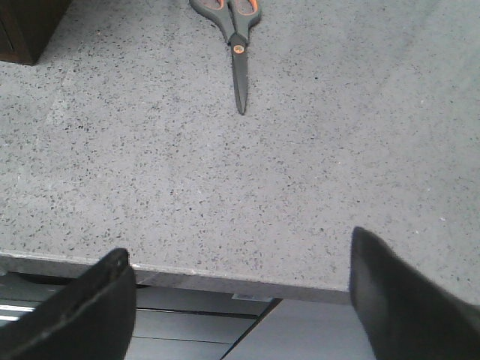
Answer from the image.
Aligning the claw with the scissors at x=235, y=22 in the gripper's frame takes 0.007 metres left and 0.080 metres up.
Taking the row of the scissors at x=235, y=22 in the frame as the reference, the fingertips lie below it.
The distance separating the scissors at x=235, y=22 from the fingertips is 0.342 metres.
